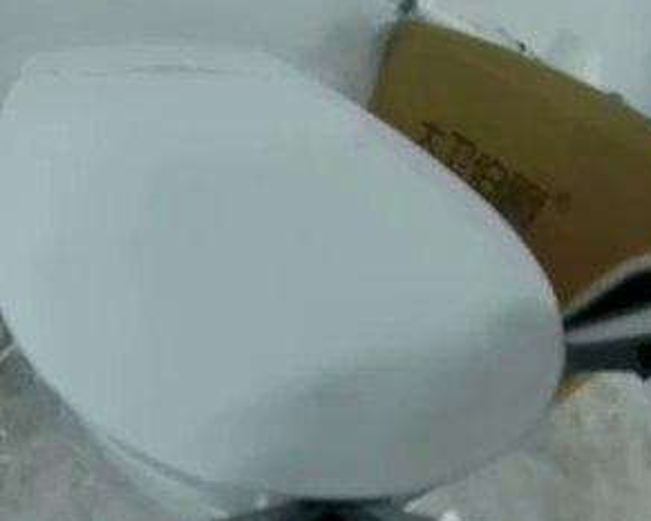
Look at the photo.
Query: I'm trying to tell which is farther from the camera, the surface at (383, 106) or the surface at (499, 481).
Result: the surface at (383, 106)
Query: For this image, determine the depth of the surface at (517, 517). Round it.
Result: about 50 centimetres
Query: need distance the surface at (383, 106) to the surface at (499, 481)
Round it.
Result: about 93 centimetres
